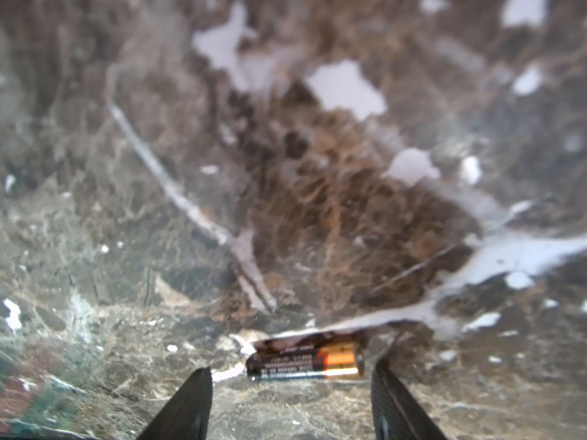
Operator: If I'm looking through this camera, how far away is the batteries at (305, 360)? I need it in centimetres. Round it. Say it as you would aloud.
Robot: Nine centimetres.
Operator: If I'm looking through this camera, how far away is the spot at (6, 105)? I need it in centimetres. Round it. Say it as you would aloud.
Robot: Seven centimetres.
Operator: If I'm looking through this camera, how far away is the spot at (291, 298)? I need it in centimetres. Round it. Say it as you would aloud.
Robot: Eight centimetres.
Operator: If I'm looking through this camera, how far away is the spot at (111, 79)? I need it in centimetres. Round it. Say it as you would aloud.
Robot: Six centimetres.
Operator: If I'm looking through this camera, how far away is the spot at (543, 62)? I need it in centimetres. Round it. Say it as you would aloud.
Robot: Four centimetres.
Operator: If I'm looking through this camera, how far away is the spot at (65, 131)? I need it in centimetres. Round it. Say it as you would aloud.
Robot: Seven centimetres.
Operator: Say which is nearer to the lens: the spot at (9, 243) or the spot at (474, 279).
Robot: The spot at (474, 279).
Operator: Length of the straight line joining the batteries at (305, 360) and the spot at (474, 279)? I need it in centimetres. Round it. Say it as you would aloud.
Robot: Six centimetres.
